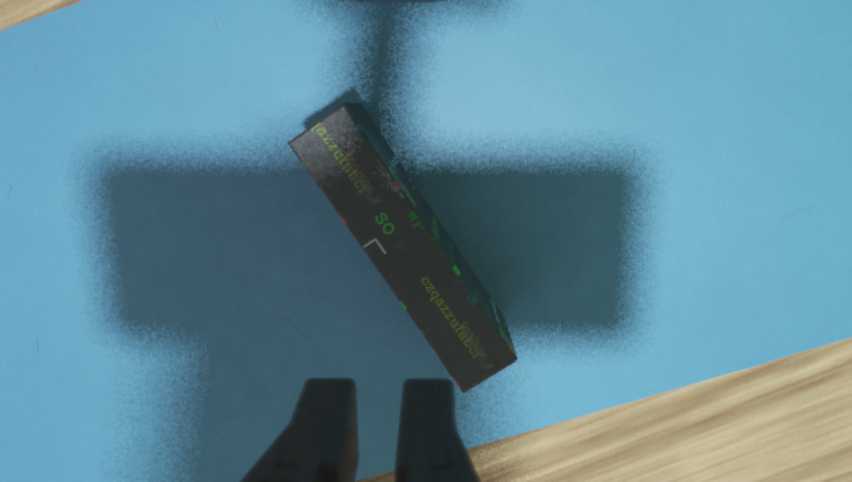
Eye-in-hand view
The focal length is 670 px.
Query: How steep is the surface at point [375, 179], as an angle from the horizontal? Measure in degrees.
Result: About 0°
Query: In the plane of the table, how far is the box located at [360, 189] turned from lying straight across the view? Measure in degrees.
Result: About 56°
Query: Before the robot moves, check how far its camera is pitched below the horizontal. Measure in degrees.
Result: About 79°
